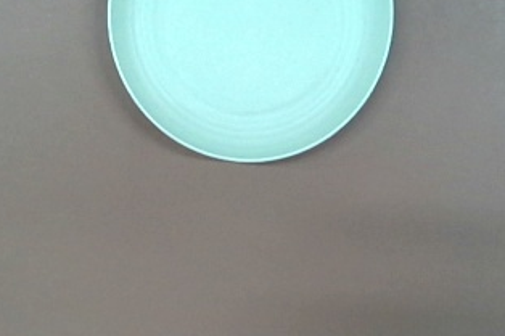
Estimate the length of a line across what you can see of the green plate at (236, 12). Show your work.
True size ≈ 22.4 cm
Endpoints: (108, 12), (393, 12)
Size in the image = 393 − 108 = 285 px
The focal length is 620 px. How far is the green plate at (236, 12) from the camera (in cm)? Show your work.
Distance = focal length × true size ÷ size in the image = 620 × 22.4 ÷ 285 = 48.7 cm
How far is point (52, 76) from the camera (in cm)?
52.2
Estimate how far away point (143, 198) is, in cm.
54.8
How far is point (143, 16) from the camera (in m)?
0.502
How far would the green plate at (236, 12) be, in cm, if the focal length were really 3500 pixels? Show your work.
Distance = focal length × true size ÷ size in the image = 3500 × 22.4 ÷ 285 = 275.1 cm
